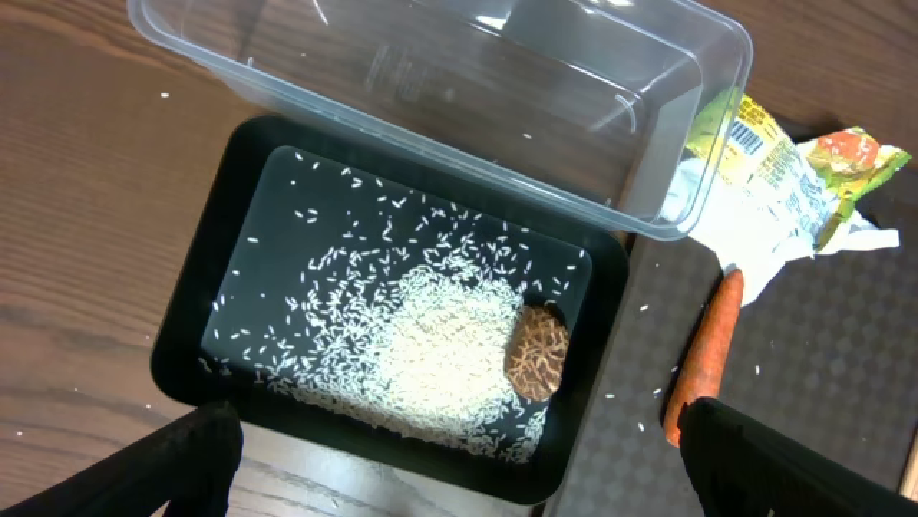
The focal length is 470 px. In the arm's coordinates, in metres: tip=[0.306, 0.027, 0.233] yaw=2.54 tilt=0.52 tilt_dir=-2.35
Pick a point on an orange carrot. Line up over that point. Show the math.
Orange carrot: pixel (706, 359)
Spot straight below the gripper: (426, 323)
Gap right in the picture ~ 0.201 m
Gap up in the picture ~ -0.024 m
Picture right, in the arm's axes = (cos(yaw), sin(yaw)) = (cos(2.54), sin(2.54)) = (-0.824, 0.566)
Picture up, in the arm's axes = (-sin(yaw), cos(yaw)) = (-0.566, -0.824)
Move = gap right * picture right + gap up * picture up = 0.201 * (-0.824, 0.566) + (-0.024) * (-0.566, -0.824) = (-0.152, 0.134) m
Target = tip + move = (0.306, 0.027) + (-0.152, 0.134) = (0.154, 0.161) m
Distance to move = sqrt((-0.152)**2 + 0.134**2) = 0.203 m
Lined up before the move (within 0.02 m)? 0.203 >= 0.02, so no
